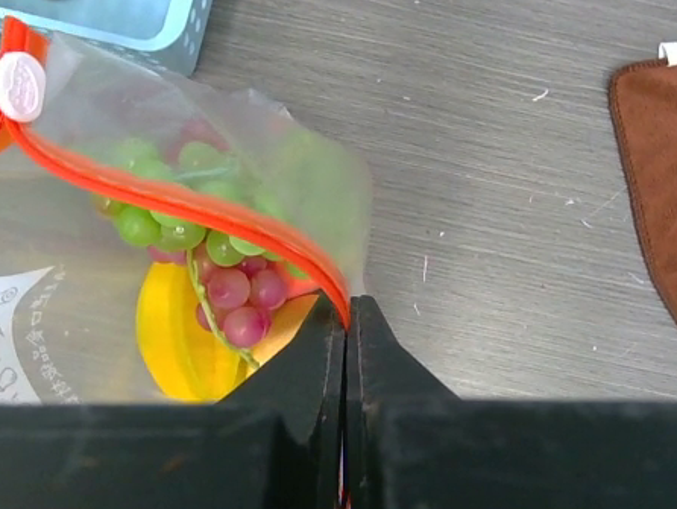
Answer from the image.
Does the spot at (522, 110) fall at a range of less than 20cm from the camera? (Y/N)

N.

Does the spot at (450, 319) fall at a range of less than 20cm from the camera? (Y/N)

N.

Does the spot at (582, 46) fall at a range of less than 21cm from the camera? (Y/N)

N.

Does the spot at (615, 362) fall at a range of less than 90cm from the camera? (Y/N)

Y.

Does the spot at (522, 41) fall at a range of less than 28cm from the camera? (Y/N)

N.

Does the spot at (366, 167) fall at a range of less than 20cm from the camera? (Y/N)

N.

